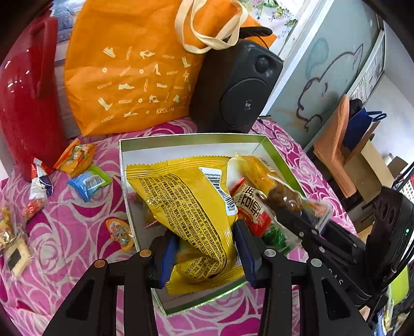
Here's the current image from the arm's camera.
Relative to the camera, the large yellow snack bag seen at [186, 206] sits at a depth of 93 millimetres.
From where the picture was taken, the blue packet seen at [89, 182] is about 178 millimetres away.
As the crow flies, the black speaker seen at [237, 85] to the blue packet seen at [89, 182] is 276 millimetres.
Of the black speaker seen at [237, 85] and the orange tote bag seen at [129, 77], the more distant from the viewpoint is the black speaker.
